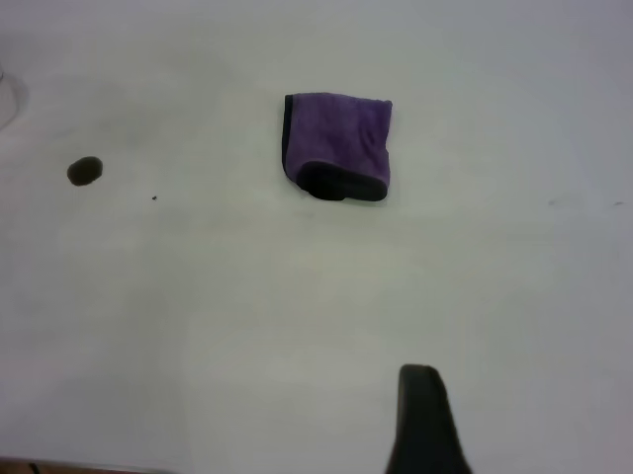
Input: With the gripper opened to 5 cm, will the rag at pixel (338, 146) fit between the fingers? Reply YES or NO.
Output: NO
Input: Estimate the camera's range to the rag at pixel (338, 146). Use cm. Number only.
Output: 58.5
